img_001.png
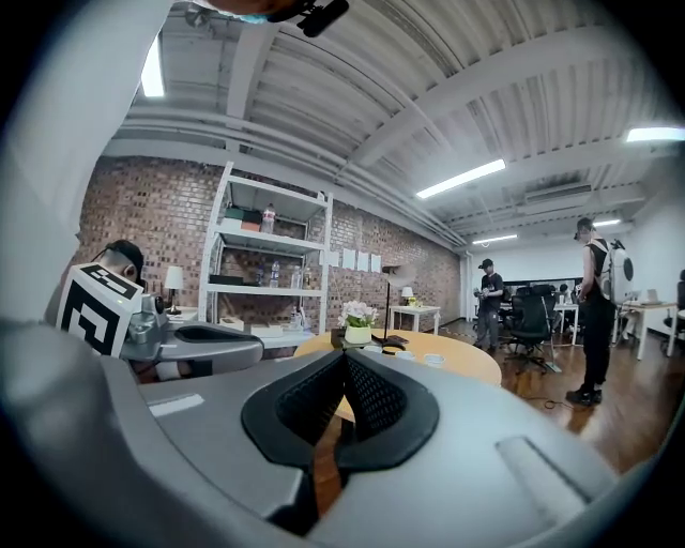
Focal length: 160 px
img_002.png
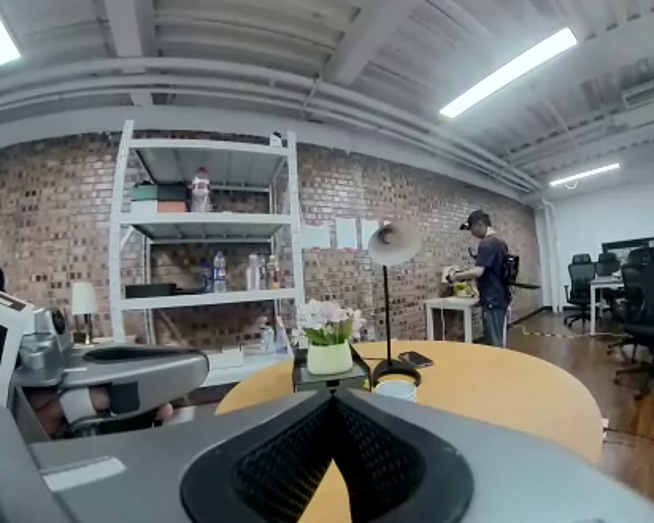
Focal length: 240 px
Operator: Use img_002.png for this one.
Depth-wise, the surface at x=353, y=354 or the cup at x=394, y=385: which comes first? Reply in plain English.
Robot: Of the surface at x=353, y=354 and the cup at x=394, y=385, nearest the camera position is the cup at x=394, y=385.
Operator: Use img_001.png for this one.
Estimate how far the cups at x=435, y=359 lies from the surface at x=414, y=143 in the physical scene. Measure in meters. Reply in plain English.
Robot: Straight-line distance, the surface at x=414, y=143 to the cups at x=435, y=359: 2.43 metres.
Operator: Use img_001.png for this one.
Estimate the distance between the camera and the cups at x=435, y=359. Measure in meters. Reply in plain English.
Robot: The scene depth at the cups at x=435, y=359 is 0.50 metres.
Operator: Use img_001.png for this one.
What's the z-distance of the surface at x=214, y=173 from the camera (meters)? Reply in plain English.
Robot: The surface at x=214, y=173 appears at a camera distance of 1.38 metres.
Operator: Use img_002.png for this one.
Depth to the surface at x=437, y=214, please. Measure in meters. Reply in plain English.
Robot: Looking through the camera, the surface at x=437, y=214 is about 2.74 metres away.
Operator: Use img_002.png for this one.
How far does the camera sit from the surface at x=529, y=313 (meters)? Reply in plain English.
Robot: The distance from the camera to the surface at x=529, y=313 is 3.70 metres.
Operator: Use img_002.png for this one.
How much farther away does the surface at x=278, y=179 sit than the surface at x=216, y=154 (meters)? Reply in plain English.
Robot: With the surface at x=216, y=154 set to zero depth, the surface at x=278, y=179 sits at 0.69 metres.
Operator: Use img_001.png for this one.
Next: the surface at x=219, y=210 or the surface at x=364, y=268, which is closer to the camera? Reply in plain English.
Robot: Of the surface at x=364, y=268 and the surface at x=219, y=210, the one nearer the lens is the surface at x=219, y=210.
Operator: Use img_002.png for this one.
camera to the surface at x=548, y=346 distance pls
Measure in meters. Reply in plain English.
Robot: The range from the camera to the surface at x=548, y=346 is 2.23 metres.
